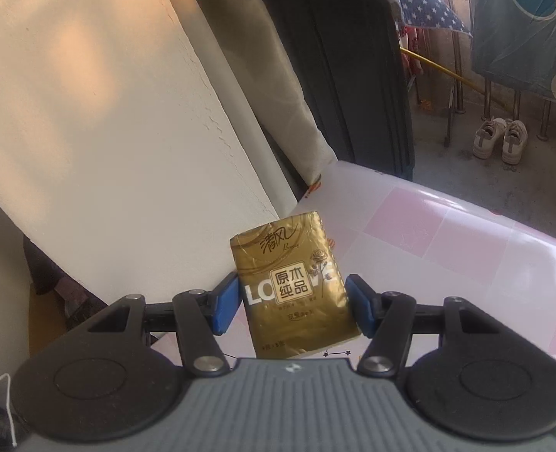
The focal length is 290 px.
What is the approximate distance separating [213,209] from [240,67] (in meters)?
0.193

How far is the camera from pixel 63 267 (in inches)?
10.70

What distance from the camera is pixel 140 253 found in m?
0.336

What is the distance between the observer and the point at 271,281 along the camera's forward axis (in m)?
0.120

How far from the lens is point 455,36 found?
0.830 meters

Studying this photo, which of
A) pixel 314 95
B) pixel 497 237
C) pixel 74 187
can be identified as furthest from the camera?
pixel 314 95

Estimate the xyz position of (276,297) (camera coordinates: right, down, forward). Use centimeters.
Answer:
(-0.1, 3.0, 11.7)

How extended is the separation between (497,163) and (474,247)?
31.54 inches

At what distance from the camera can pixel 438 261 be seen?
1.032 ft

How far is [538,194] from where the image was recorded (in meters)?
0.671

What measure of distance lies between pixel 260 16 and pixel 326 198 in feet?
0.964

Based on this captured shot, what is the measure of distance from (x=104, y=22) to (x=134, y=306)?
289mm

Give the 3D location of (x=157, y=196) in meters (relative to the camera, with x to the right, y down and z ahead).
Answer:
(-0.145, -0.034, 0.322)

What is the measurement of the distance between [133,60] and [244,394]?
0.312m

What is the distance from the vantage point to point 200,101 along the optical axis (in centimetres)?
30.5

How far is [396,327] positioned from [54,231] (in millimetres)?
337

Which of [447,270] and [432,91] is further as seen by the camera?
[432,91]

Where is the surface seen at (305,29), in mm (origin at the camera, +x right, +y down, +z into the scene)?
(41, -322, 391)

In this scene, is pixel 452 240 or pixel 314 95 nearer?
pixel 452 240

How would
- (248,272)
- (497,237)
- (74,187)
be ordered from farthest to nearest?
(497,237)
(74,187)
(248,272)

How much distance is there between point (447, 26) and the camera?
1.427 feet

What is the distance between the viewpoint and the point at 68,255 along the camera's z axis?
0.272 meters

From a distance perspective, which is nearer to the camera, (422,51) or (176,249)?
(176,249)
